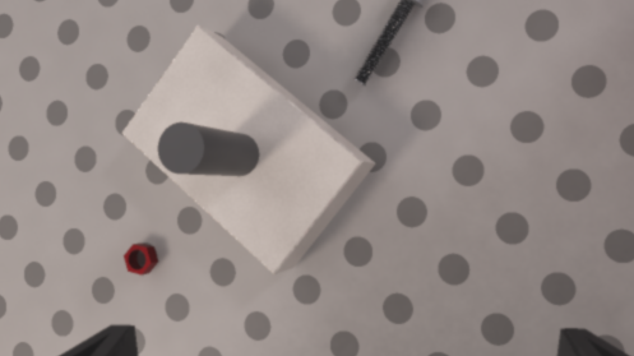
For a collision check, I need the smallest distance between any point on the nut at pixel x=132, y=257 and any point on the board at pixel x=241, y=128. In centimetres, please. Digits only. 2.8
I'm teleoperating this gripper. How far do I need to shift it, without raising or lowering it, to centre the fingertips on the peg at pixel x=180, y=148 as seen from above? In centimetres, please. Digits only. 6.6
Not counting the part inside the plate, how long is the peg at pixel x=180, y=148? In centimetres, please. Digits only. 3.4
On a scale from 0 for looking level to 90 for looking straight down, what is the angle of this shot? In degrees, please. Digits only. 72
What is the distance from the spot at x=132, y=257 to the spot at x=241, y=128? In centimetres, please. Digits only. 6.5
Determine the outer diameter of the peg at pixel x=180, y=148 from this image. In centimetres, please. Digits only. 1.3
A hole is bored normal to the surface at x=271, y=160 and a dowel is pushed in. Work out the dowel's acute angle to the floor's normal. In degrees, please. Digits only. 0
